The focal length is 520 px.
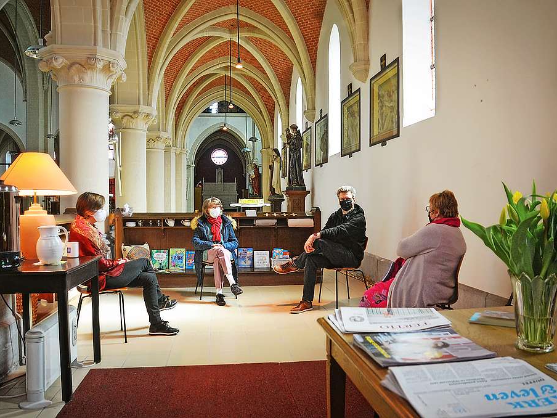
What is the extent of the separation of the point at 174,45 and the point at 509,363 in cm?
1327

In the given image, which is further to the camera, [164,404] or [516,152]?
[516,152]

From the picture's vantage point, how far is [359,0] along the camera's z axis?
8.62m

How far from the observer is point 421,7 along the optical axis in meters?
6.87

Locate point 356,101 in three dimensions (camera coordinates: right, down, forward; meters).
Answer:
(1.40, -1.93, 9.34)

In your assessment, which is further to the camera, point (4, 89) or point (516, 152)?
point (4, 89)

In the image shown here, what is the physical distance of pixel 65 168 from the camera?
717cm

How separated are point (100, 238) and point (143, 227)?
3.61 metres

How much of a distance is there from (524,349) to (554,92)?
279 centimetres

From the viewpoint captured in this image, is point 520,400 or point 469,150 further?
point 469,150

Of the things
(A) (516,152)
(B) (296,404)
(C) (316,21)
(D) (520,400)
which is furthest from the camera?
(C) (316,21)

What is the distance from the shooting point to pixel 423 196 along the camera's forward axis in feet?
21.0

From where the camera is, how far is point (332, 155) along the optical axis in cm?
1153

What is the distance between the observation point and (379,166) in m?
8.15

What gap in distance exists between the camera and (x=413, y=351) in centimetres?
154

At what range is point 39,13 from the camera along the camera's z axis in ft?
38.8

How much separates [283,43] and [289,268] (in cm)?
904

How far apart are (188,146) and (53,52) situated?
2568cm

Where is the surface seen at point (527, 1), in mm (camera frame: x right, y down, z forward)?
(1979, -1650, 4116)

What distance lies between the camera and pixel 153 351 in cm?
441

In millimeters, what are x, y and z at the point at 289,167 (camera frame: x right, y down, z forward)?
(290, -1057, 13201)

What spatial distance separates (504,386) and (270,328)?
403 centimetres

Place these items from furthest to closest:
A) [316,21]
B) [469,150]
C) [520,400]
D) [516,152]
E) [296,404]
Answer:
[316,21], [469,150], [516,152], [296,404], [520,400]
